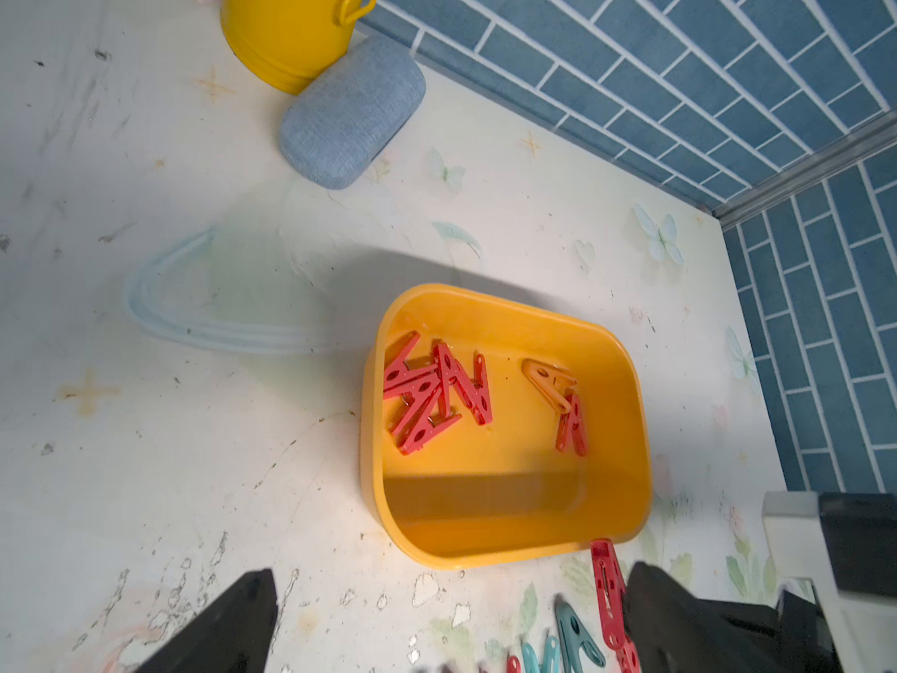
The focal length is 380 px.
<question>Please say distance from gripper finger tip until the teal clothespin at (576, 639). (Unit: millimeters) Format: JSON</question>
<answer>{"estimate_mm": 286}</answer>
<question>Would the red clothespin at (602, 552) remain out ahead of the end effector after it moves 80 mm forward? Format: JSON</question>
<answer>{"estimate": true}</answer>
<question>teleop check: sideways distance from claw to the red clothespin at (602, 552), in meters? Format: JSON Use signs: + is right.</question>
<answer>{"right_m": 0.105}</answer>
